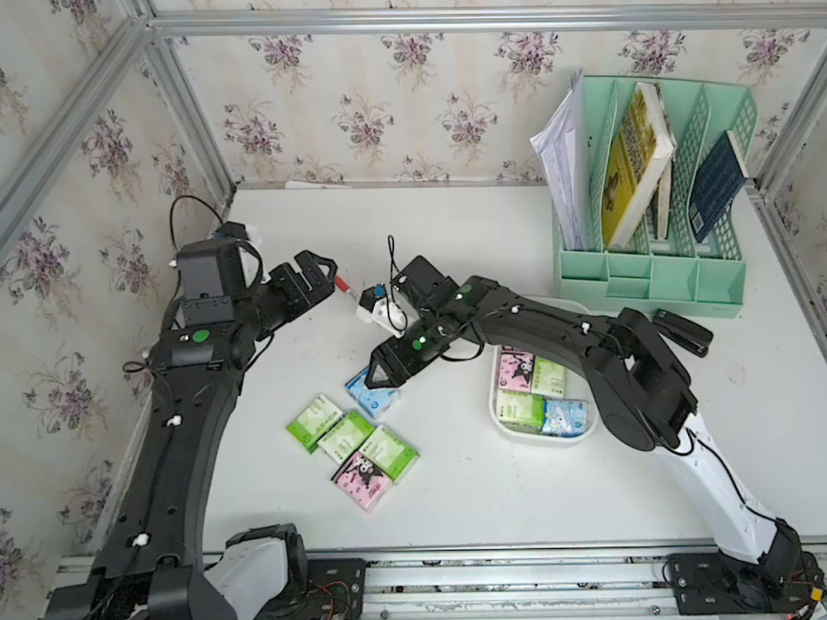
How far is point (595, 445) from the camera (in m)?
0.878
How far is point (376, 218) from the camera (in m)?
1.201
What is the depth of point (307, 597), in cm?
73.6
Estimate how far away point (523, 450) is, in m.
0.869
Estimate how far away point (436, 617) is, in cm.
74.0
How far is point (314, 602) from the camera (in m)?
0.735
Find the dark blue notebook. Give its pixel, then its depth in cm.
(711, 194), 108.7 cm
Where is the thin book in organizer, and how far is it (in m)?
(664, 201), 1.053 m
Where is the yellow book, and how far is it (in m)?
(629, 197), 0.996 m
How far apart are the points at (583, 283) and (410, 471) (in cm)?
41.1
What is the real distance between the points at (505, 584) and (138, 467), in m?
0.521
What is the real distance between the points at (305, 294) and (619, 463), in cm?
52.9
